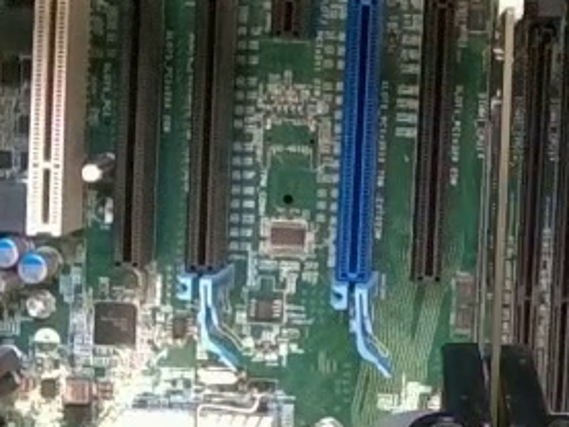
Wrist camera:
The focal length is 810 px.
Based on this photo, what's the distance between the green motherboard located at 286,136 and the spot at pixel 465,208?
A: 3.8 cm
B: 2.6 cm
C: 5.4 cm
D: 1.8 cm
C: 5.4 cm

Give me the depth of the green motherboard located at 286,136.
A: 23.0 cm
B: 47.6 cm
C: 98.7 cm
A: 23.0 cm

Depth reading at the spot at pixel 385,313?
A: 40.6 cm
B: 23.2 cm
B: 23.2 cm

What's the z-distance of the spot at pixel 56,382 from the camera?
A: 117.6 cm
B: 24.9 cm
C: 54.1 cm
B: 24.9 cm

